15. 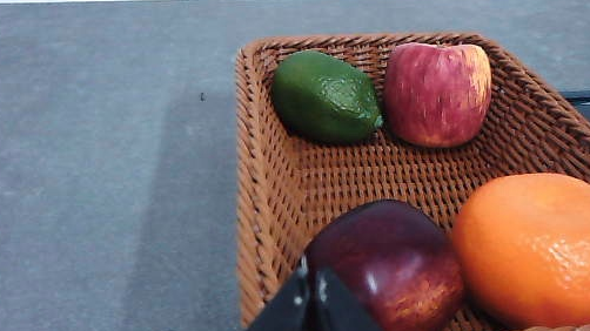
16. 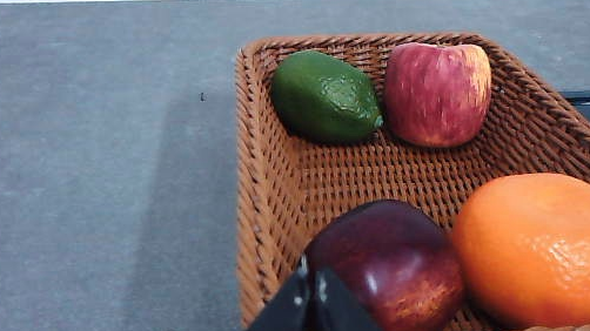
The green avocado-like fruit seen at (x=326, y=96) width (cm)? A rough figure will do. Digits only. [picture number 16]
8
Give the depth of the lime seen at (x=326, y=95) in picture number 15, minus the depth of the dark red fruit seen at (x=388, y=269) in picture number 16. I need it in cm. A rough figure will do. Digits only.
15
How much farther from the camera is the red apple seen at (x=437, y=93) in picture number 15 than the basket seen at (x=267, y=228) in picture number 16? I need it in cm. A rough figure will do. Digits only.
11
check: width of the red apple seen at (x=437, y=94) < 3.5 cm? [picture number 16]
no
